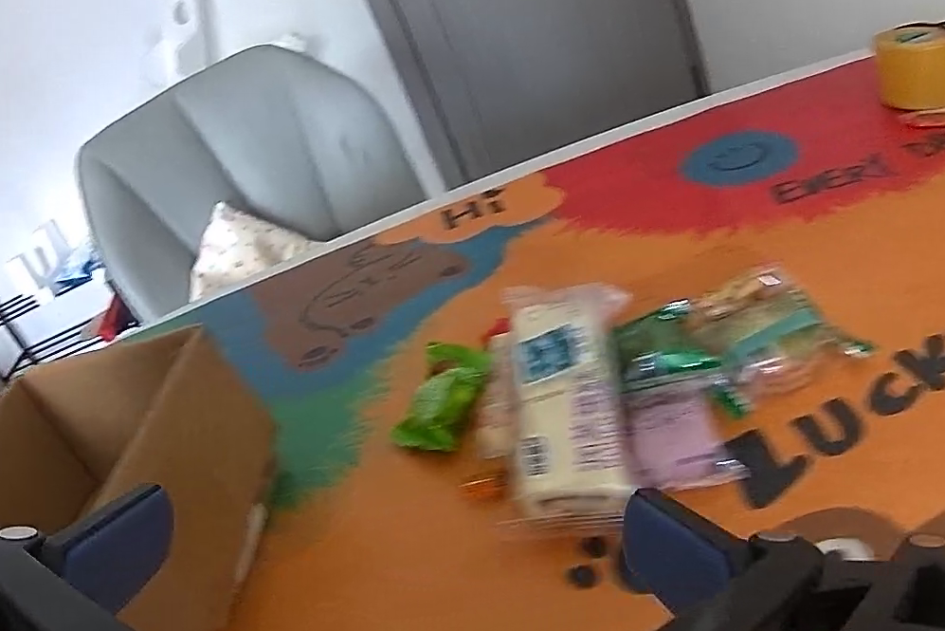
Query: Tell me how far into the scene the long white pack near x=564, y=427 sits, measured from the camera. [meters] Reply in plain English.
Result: In camera coordinates, the long white pack near x=564, y=427 has a depth of 0.272 meters.
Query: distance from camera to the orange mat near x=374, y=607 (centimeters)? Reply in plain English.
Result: The distance from the camera to the orange mat near x=374, y=607 is 29.2 centimeters.
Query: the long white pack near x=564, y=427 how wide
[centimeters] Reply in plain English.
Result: From the image, the width of the long white pack near x=564, y=427 is estimated at 4.3 centimeters.
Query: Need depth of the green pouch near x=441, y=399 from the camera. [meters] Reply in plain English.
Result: Along the camera's viewing axis, the green pouch near x=441, y=399 is 0.349 meters out.
